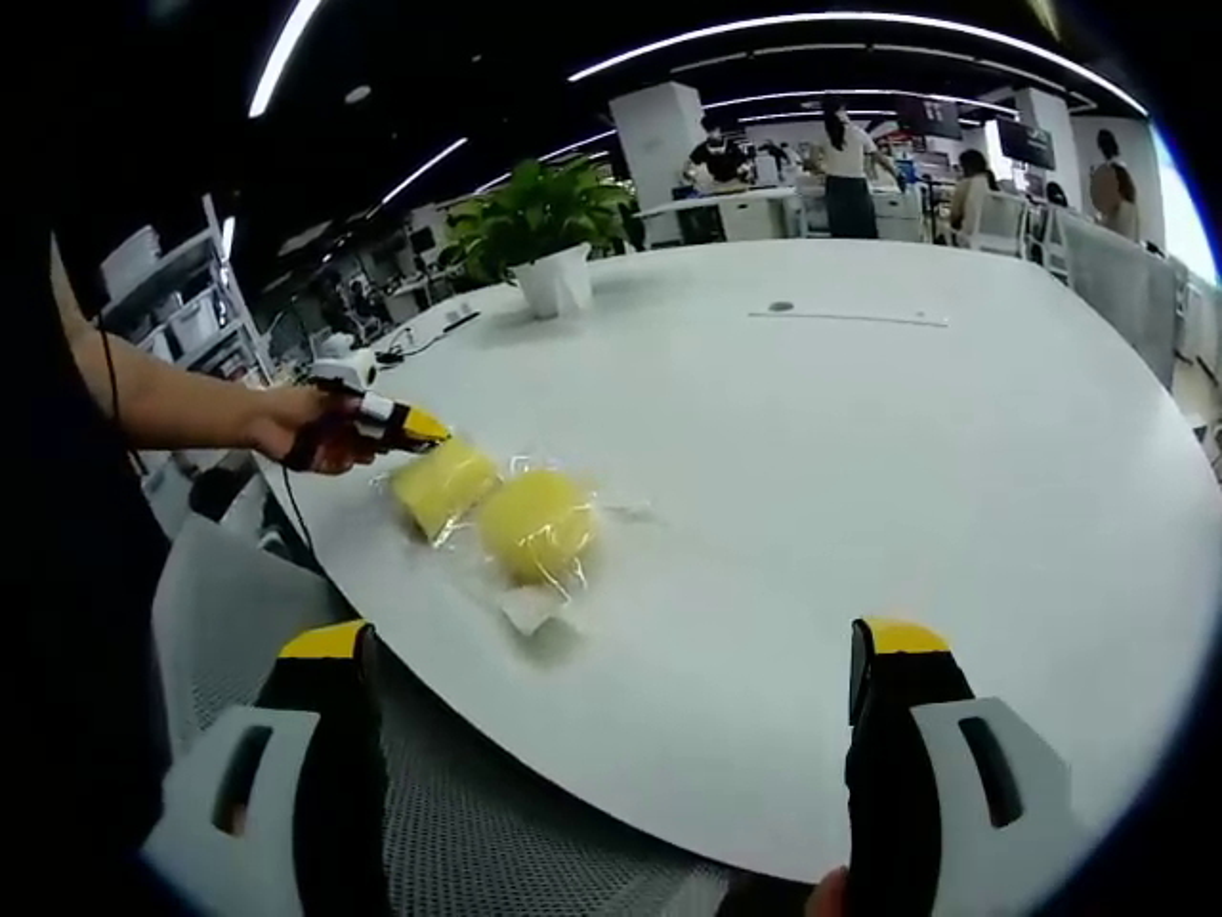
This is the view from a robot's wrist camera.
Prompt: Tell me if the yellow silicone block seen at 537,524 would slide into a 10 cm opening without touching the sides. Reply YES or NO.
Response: YES

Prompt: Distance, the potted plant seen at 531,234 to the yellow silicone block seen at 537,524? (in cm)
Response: My estimate is 61.9 cm.

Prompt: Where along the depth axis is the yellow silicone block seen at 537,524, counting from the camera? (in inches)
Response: I'd say 9.9 in.

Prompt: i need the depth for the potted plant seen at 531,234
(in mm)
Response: Roughly 662 mm from the viewpoint.

